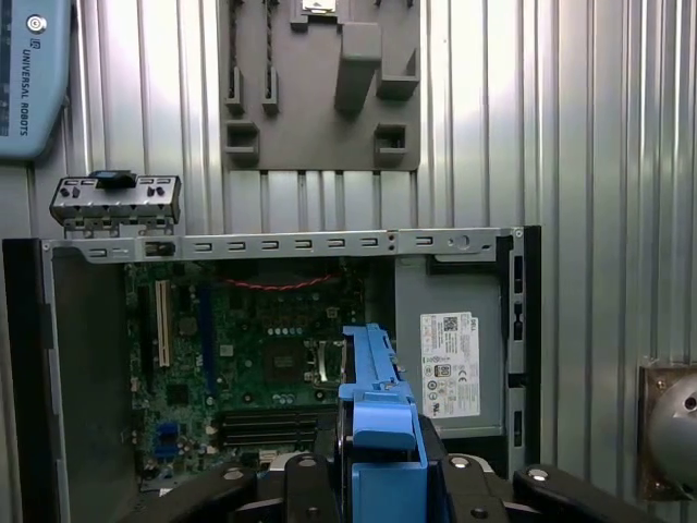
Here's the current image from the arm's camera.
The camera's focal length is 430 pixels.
- How far does the motherboard at pixel (272,359) sit from the spot at pixel (647,223) (centimeters)? Digits only.
= 44.5
- So how far away from us is the motherboard at pixel (272,359) in this picture (centimeters)? Digits only.
= 44.4
- Given the spot at pixel (647,223) and the spot at pixel (462,244), return the one closer to the camera.
= spot at pixel (462,244)
- distance the power supply at pixel (449,365) and the spot at pixel (614,20)
Give it in centimeters. Digits only.
= 43.9
- What's the camera depth reading for the power supply at pixel (449,365) (centimeters)? Digits only.
= 31.3
- Need depth of the spot at pixel (417,110) from the camera. Give it in centimeters. Digits only.
= 45.6
